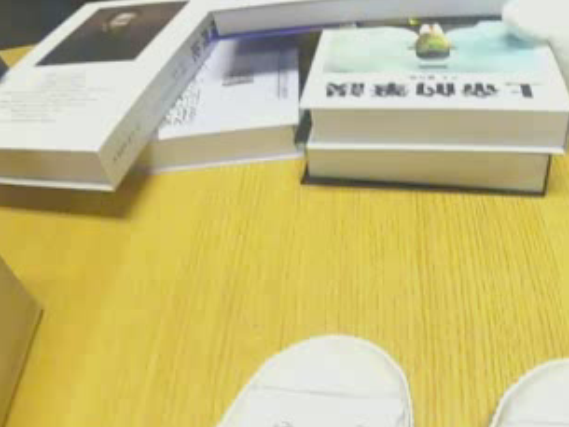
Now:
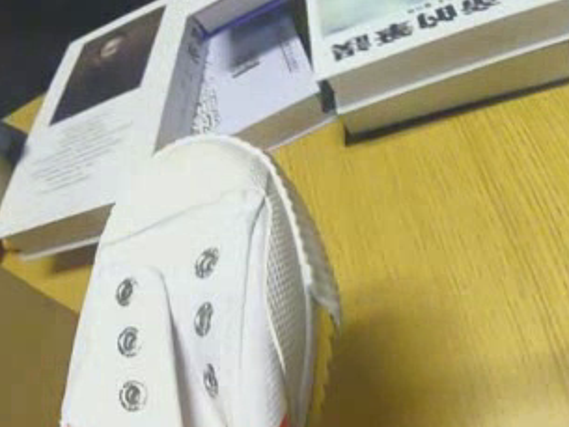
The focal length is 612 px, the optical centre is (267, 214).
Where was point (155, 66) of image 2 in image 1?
[156, 49]
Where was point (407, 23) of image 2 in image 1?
[405, 86]
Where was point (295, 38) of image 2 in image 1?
[295, 69]
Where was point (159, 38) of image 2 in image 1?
[171, 26]
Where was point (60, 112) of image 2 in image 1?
[50, 58]
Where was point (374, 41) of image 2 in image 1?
[368, 91]
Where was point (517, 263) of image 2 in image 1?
[415, 336]
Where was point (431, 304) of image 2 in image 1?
hidden
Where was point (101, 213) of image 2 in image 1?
[41, 161]
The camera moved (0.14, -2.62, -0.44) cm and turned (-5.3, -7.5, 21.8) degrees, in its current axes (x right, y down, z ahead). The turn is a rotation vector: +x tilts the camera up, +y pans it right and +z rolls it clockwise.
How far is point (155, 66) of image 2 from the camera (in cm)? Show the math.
In image 1: (156, 49)
Lens distortion: too large to triangulate
Depth ~ 48.6 cm
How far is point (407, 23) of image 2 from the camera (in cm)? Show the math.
In image 1: (405, 86)
Lens distortion: too large to triangulate
Depth ~ 35.1 cm
